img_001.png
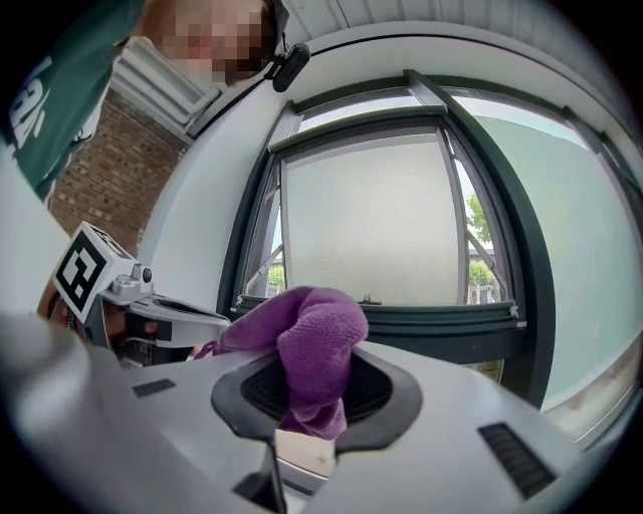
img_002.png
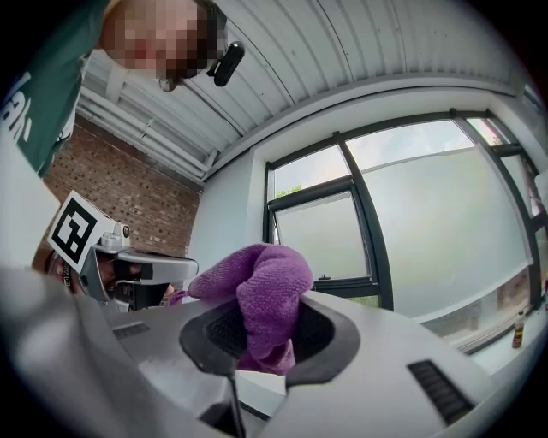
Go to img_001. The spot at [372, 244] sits 58 centimetres from the camera.
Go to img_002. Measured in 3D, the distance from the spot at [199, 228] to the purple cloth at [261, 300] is 172 centimetres.
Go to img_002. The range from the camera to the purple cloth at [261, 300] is 7 centimetres.
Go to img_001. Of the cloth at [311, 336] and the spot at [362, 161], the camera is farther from the spot at [362, 161].
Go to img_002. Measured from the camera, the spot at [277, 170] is 159 centimetres away.
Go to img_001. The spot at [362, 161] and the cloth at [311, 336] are 73 centimetres apart.
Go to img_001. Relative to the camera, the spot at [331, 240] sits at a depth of 65 centimetres.
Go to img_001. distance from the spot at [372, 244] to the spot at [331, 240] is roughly 17 centimetres
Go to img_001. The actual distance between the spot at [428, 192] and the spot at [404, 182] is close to 10 centimetres.
